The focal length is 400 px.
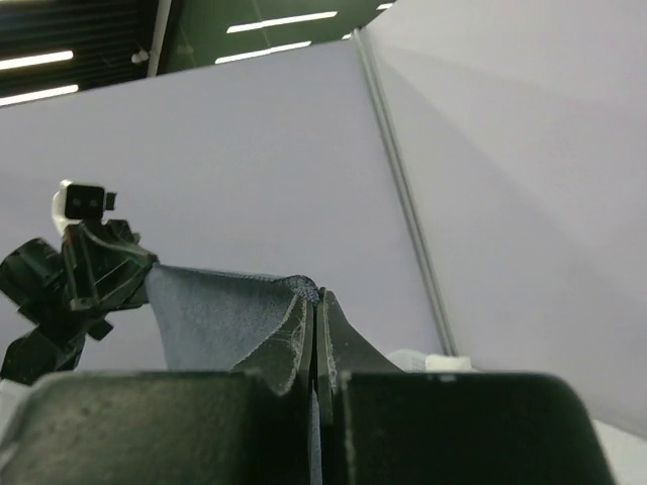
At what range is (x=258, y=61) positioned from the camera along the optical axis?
0.91m

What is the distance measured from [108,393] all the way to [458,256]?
3.325ft

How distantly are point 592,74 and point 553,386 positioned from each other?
28.38 inches

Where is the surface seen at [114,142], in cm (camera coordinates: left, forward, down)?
(42.1, 79.7, -20.5)

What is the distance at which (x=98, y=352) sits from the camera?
0.78 meters

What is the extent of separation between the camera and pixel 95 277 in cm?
39.0

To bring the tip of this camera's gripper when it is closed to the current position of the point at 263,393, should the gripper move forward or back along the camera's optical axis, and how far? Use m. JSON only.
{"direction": "back", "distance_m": 0.110}

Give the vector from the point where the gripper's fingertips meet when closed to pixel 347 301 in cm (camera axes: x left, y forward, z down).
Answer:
(-6.7, 87.5, 12.9)

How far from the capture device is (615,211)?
0.63m

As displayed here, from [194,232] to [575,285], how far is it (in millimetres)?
771

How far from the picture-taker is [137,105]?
31.98 inches

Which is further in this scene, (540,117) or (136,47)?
(136,47)

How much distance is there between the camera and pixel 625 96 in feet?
1.83

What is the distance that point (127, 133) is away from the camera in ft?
2.64

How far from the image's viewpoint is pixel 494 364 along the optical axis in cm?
101.3

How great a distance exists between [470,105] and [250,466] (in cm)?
86.4

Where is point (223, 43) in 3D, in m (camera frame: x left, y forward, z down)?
(0.798, 3.198, -1.628)

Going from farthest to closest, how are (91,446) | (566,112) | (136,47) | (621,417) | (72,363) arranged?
(136,47), (621,417), (566,112), (72,363), (91,446)

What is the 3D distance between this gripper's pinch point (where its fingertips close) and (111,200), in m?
0.40

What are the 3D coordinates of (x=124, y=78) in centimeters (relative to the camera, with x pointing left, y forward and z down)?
(161.2, 320.2, -135.3)

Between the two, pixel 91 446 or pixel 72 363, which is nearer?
pixel 91 446

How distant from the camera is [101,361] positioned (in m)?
0.79

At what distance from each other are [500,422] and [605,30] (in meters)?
0.72

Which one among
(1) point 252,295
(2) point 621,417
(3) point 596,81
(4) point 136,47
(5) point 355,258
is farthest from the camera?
(4) point 136,47

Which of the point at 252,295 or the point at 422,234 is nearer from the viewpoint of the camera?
the point at 252,295

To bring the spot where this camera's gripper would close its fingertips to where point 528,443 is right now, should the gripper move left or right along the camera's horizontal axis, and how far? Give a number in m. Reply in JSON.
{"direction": "right", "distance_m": 0.018}

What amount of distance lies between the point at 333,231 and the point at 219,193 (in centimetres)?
29.1
